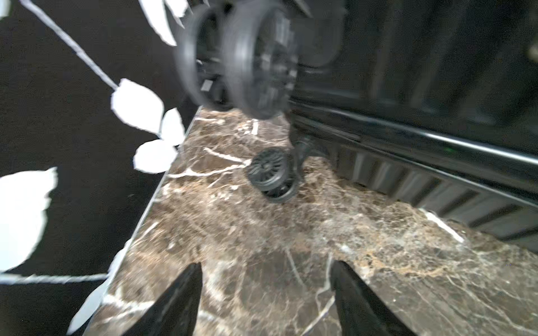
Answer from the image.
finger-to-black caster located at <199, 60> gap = 4.5 inches.
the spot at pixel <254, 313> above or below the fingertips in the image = Below.
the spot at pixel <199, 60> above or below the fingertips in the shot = Above.
